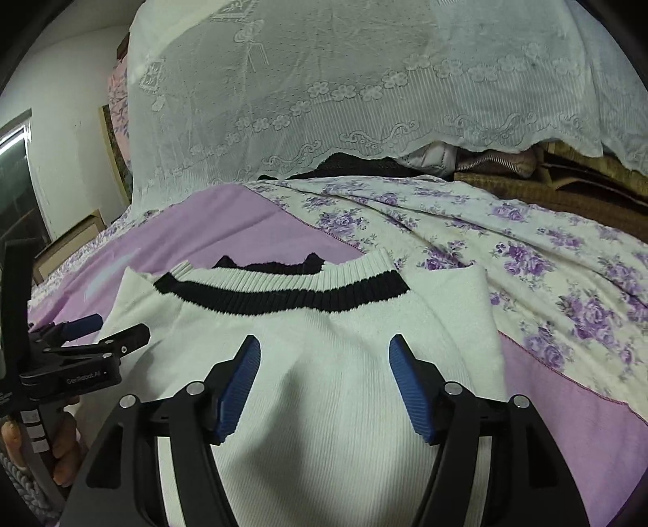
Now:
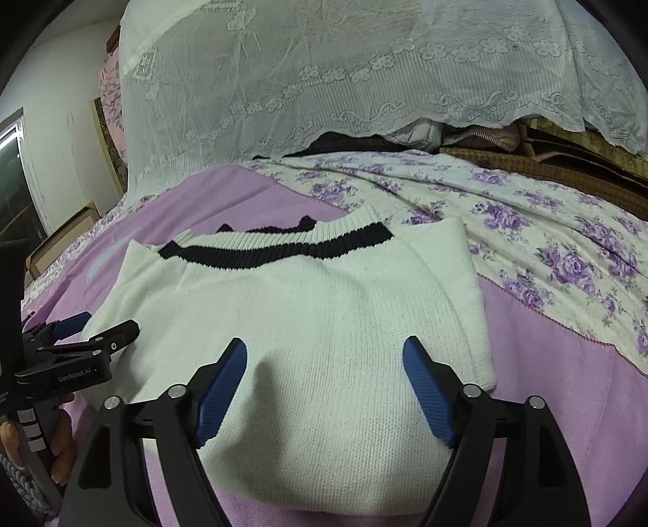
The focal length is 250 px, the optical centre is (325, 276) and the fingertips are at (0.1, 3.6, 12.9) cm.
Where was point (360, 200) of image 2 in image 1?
[371, 235]
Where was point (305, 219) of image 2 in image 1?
[312, 258]
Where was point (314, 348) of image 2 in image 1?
[322, 427]
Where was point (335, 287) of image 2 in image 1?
[343, 353]
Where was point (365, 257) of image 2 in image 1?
[378, 315]
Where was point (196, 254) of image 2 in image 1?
[193, 292]
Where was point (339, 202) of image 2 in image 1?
[349, 237]
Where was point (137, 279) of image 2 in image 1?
[131, 312]
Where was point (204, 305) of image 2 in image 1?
[200, 357]
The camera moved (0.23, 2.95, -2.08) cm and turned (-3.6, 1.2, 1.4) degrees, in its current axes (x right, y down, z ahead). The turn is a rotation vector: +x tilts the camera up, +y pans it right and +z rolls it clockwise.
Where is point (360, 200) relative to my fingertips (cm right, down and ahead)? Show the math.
In image 1: (371, 235)
Lens distortion: too large to triangulate
Estimated depth ≈ 30.4 cm
Right of the camera ≈ 4.4 cm
Down from the camera ≈ -9.6 cm
From the fingertips = (right, down, depth) - fingertips = (4.4, -9.6, 30.4) - (0.1, 3.6, 12.9) = (4.3, -13.2, 17.5) cm
Between the fingers? no
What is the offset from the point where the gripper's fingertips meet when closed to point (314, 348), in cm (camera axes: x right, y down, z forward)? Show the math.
In image 1: (322, 427)
Lens distortion: too large to triangulate
Estimated depth ≈ 13.3 cm
Right of the camera ≈ -0.6 cm
Down from the camera ≈ 4.0 cm
From the fingertips = (right, down, depth) - fingertips = (-0.6, 4.0, 13.3) - (0.1, 3.6, 12.9) = (-0.7, 0.4, 0.4) cm
Between the fingers? yes
